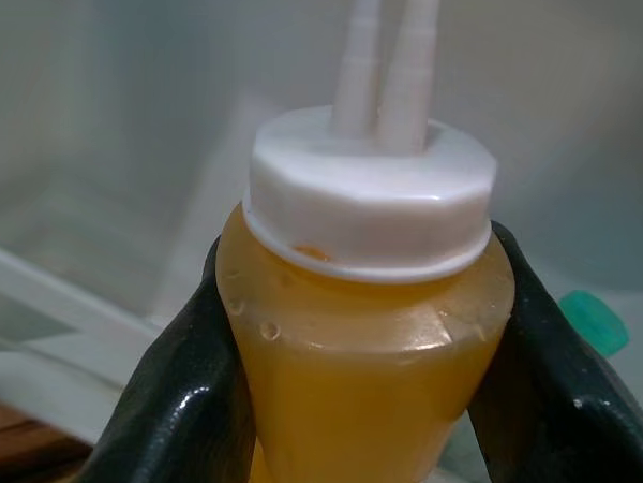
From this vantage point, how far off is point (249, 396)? roughly 6.3 cm
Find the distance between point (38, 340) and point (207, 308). roughly 23.1 cm
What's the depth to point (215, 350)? roughly 5.7 cm
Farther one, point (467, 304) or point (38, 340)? point (38, 340)
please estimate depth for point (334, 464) roughly 6.7 cm
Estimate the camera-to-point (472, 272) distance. roughly 6.3 cm
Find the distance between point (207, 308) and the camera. roughly 6.1 cm
